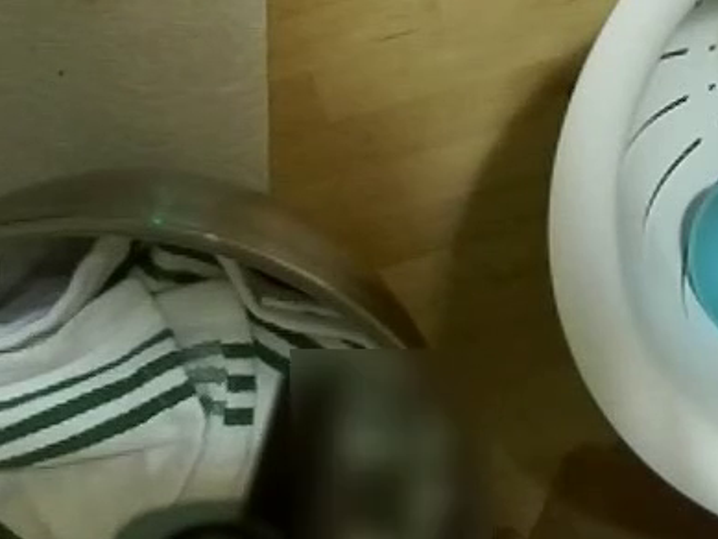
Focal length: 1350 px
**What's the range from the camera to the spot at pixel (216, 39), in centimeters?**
54.2 centimeters from the camera.

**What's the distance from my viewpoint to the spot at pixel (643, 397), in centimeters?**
Roughly 41.2 centimeters.

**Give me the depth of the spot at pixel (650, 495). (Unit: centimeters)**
Approximately 63.5 centimeters.

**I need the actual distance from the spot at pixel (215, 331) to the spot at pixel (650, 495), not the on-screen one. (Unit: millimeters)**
Close to 245 millimeters.

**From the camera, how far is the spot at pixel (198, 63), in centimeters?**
Its depth is about 54.7 centimeters.

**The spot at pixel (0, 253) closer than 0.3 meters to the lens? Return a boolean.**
False

